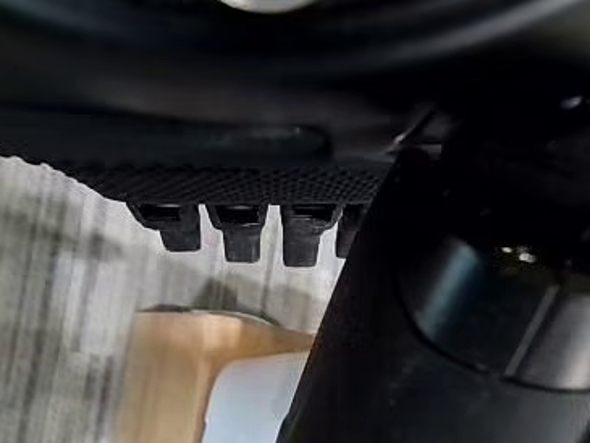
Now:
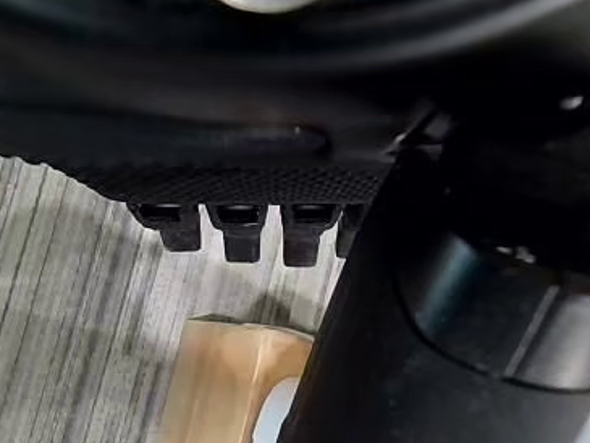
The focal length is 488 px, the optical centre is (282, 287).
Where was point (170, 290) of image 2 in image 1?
[114, 284]
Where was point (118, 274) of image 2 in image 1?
[58, 272]
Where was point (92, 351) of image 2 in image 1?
[40, 351]
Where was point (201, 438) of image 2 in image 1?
[157, 426]
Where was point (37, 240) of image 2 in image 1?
out of view
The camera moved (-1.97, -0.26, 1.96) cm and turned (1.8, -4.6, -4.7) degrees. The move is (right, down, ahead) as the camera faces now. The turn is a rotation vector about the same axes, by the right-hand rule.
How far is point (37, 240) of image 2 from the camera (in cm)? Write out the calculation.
Match in image 1: out of view, so can't triangulate
Depth ≈ 53.6 cm
